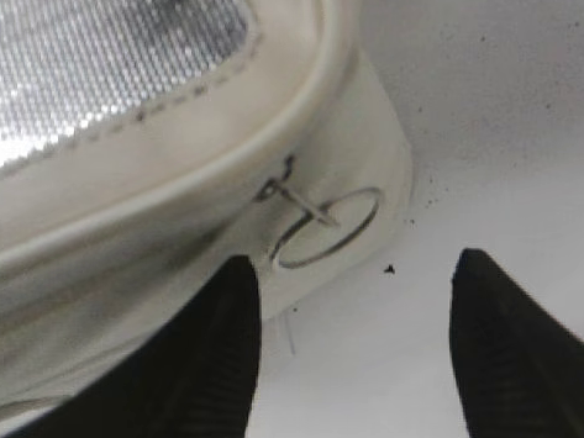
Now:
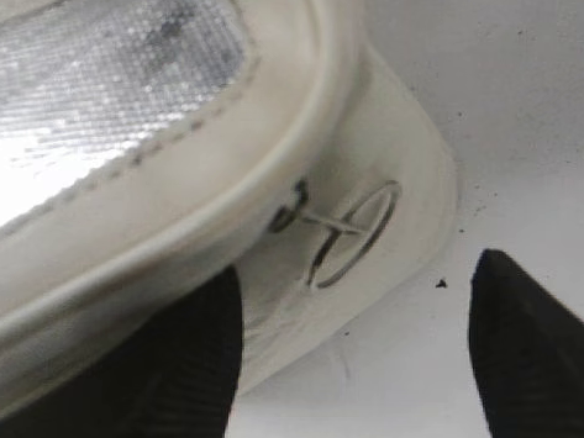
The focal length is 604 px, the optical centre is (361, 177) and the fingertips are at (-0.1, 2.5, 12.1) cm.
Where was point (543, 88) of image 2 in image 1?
[499, 94]
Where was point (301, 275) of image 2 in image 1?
[268, 248]
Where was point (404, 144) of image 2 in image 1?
[374, 131]
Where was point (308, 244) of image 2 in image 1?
[280, 220]
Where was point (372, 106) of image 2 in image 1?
[353, 95]
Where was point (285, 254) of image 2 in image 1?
[259, 225]
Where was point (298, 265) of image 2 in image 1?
[266, 238]
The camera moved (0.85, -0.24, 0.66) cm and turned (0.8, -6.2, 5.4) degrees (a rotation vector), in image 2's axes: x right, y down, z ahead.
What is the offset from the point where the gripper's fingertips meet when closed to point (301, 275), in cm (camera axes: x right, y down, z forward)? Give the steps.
Match in image 1: (268, 248)
Lens distortion: small
Corrected for the turn = (268, 248) rotated by (-0.8, 6.2, -5.4) degrees = (341, 261)
Shift in x = 341 - 301 = 40 px
Pixels from centre = 341 - 361 = -20 px
Depth = (focal length * move right - pixels from centre * move ahead) / shift = (604 * 0.85 - (-20) * 0.66) / 40 = (513.4 - (-13.2)) / 40 = 526.6 / 40 = 13.2 cm
Right of the camera = (x - centre x) * depth / focal length = (301 - 361) * 13.2 / 604 = -1.3 cm
Down from the camera = (y - centre y) * depth / focal length = (275 - 177) * 13.2 / 604 = 2.1 cm
From the fingertips = (right, down, depth) - fingertips = (-1.3, 2.1, 13.2) - (-0.1, 2.5, 12.1) = (-1.2, -0.4, 1.1) cm
Would closing now pinch that exact spot? maybe
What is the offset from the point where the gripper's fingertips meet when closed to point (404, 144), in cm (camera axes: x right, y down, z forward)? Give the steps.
Match in image 1: (374, 131)
Lens distortion: small
Corrected for the turn = (374, 131) rotated by (-0.8, 6.2, -5.4) degrees = (436, 135)
Shift in x = 436 - 404 = 32 px
Pixels from centre = 436 - 361 = 75 px
Depth = (focal length * move right - pixels from centre * move ahead) / shift = (604 * 0.85 - 75 * 0.66) / 32 = (513.4 - 49.5) / 32 = 463.9 / 32 = 14.5 cm
Right of the camera = (x - centre x) * depth / focal length = (404 - 361) * 14.5 / 604 = 1.0 cm
Down from the camera = (y - centre y) * depth / focal length = (144 - 177) * 14.5 / 604 = -0.8 cm
From the fingertips = (right, down, depth) - fingertips = (1.0, -0.8, 14.5) - (-0.1, 2.5, 12.1) = (1.1, -3.3, 2.4) cm
Would closing now pinch that exact spot? no
